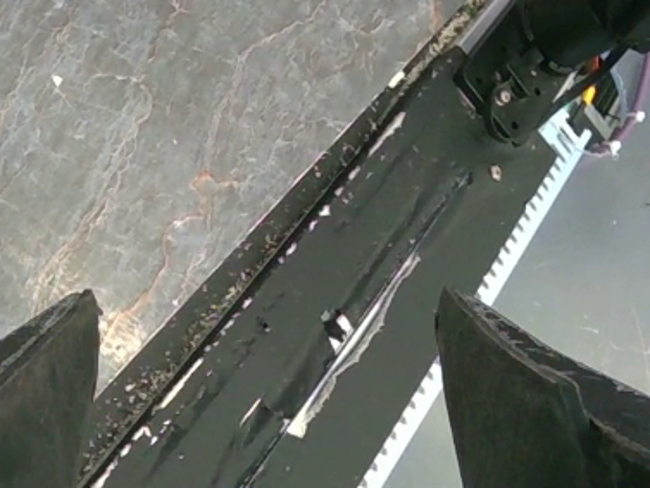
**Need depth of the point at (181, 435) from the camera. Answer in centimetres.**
The point at (181, 435) sits about 36 centimetres away.

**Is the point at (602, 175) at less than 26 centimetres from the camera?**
no

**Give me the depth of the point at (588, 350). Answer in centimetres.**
Roughly 53 centimetres.

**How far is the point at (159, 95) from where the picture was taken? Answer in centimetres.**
Looks like 39 centimetres.

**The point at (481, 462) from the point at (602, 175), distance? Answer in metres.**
Roughly 0.50 metres.

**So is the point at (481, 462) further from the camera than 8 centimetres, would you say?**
yes

